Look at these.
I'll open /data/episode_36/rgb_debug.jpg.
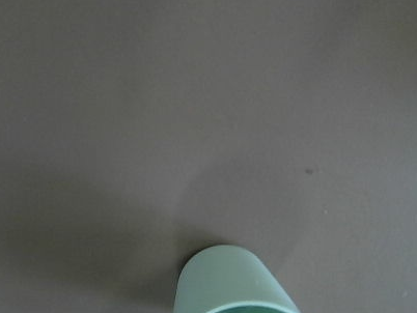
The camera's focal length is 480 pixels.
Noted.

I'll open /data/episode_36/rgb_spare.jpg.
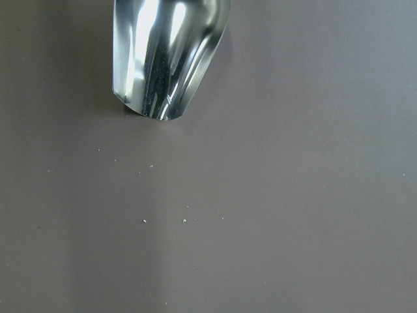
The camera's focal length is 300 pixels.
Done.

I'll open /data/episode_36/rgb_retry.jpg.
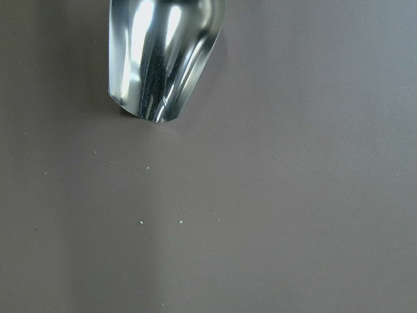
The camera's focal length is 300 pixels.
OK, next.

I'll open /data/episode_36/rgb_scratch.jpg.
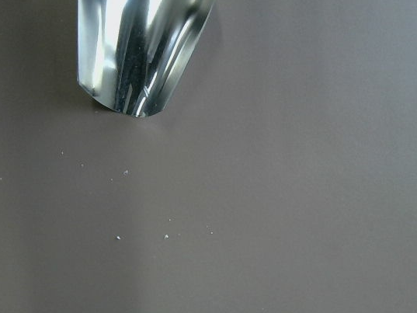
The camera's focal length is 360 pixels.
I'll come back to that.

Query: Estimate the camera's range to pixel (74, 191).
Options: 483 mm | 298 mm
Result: 298 mm
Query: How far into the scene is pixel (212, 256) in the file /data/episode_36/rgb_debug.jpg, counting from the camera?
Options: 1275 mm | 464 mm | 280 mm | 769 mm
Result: 280 mm
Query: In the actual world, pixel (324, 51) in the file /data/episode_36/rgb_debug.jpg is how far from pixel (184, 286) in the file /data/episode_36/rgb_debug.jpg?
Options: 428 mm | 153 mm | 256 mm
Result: 153 mm
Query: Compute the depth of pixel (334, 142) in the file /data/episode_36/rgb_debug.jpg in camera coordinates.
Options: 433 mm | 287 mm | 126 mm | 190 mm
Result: 287 mm
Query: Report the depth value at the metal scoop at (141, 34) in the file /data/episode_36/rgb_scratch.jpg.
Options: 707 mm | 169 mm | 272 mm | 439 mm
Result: 272 mm
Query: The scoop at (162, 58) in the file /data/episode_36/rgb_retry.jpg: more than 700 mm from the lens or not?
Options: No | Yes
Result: No
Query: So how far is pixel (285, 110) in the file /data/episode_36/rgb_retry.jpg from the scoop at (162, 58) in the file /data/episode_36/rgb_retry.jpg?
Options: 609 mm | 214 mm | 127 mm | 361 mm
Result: 127 mm
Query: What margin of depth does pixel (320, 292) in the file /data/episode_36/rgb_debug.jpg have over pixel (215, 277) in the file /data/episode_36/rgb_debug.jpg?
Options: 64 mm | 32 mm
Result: 64 mm
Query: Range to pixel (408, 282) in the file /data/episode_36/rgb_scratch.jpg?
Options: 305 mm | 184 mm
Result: 305 mm
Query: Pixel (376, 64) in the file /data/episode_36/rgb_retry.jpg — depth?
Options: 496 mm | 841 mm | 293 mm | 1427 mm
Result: 293 mm
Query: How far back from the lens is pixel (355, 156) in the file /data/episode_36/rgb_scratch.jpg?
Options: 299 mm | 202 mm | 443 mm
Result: 299 mm
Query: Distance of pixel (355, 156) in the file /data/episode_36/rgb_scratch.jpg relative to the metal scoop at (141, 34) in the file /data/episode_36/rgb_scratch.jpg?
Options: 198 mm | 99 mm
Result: 198 mm
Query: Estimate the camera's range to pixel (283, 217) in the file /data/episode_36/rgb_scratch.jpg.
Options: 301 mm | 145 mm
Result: 301 mm
